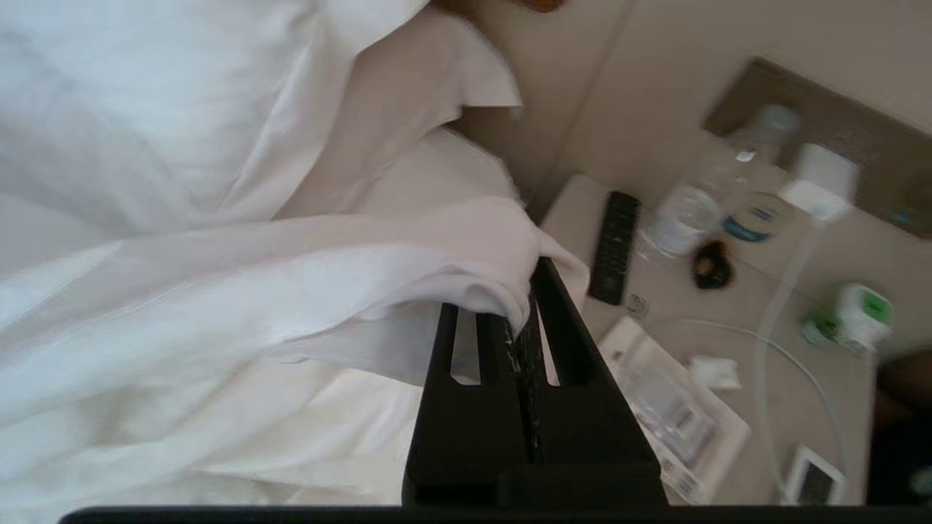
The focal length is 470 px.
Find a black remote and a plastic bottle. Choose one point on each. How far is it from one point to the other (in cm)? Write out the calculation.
Black remote: at (619, 220), depth ≈ 62.5 cm
Plastic bottle: at (700, 201), depth ≈ 54.6 cm
Offset in the image plane ≈ 7.2 cm
Depth offset = 62.5 − 54.6 = 7.9 cm
Total distance = √(offset in the image plane² + depth offset²) = √(7.2² + 7.9²) = 10.7 cm
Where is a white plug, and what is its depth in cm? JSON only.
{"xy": [820, 191], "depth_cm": 44.4}
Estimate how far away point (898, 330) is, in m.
0.601
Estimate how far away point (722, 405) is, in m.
0.521
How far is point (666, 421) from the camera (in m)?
0.485
